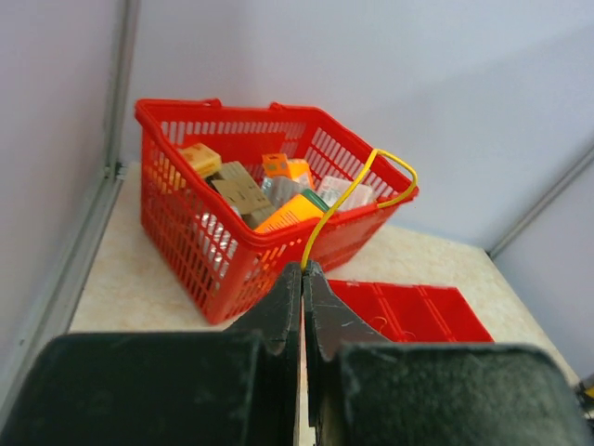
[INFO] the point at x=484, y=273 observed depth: 108.9 centimetres
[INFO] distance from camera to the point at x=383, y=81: 81.4 centimetres
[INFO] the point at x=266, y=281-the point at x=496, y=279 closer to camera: the point at x=266, y=281
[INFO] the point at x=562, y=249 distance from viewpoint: 104.6 centimetres
